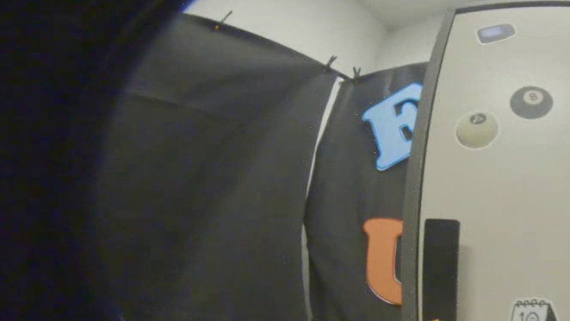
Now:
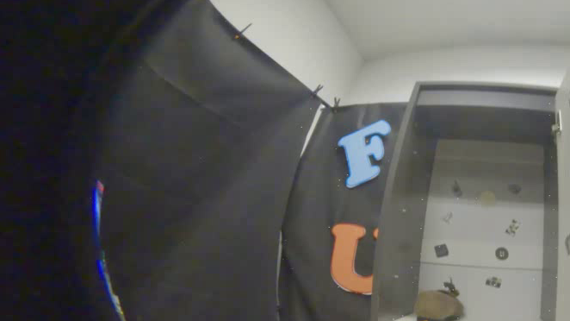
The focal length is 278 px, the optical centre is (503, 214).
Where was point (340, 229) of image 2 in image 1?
[373, 225]
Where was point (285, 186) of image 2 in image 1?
[305, 180]
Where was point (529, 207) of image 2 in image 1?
out of view
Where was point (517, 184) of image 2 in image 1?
out of view
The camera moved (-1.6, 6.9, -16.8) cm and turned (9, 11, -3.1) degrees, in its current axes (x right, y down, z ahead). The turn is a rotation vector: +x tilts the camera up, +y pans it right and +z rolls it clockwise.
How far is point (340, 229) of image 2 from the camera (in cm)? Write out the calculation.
In image 1: (373, 225)
Lens distortion: too large to triangulate
Depth by eye ≈ 99.2 cm
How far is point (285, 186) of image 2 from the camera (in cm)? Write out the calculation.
In image 1: (305, 180)
Lens distortion: too large to triangulate
Depth by eye ≈ 96.5 cm
